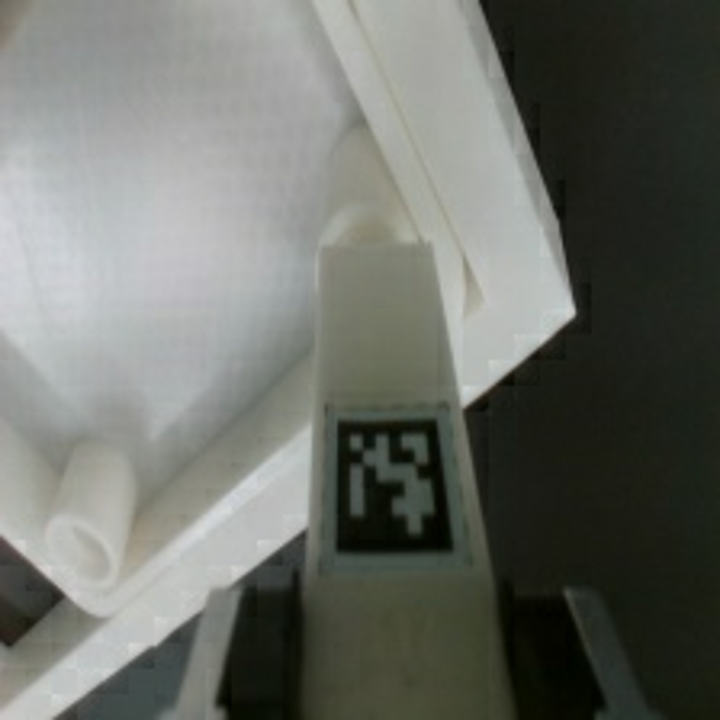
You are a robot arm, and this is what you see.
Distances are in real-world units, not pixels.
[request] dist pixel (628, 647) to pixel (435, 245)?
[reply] ~21.9 centimetres
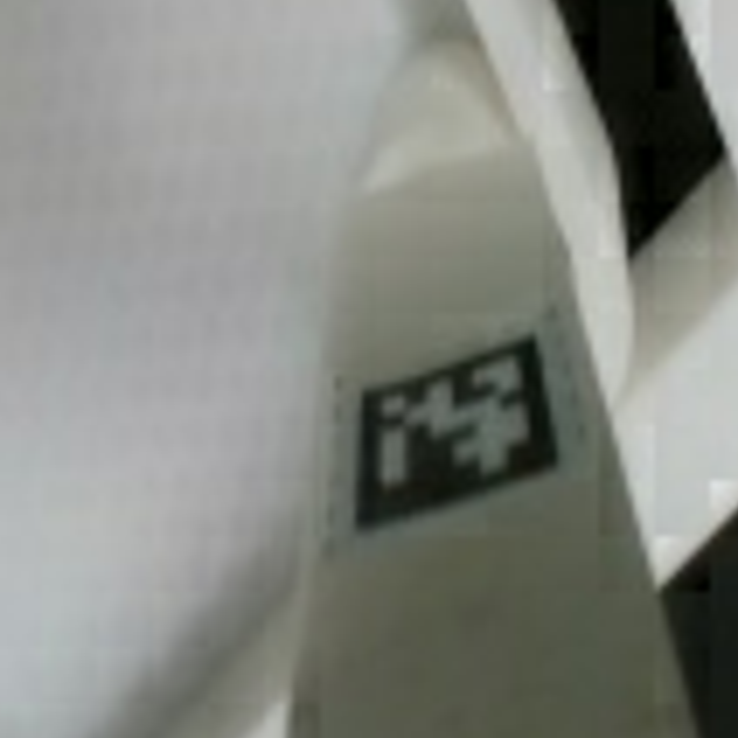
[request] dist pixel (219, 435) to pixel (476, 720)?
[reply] ~13.9 centimetres
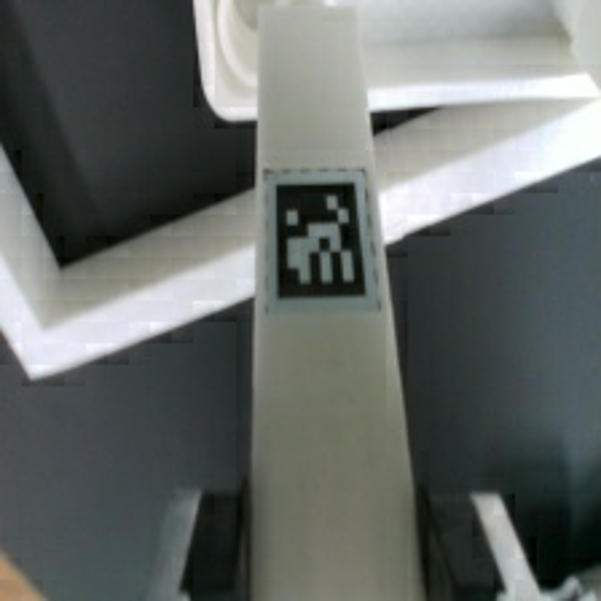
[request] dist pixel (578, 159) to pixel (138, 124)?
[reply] ~23.4 centimetres
